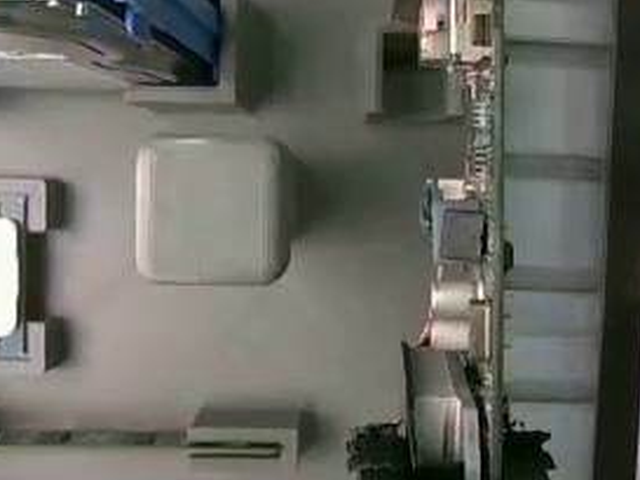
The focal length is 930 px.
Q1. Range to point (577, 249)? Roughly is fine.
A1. About 32 cm.

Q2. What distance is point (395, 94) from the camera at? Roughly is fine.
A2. About 30 cm.

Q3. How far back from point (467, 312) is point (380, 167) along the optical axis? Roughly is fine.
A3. About 16 cm.

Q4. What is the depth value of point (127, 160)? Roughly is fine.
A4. About 32 cm.

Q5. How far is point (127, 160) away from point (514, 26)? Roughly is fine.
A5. About 14 cm.

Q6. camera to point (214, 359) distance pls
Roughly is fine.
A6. About 33 cm.

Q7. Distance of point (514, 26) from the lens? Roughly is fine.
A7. About 32 cm.

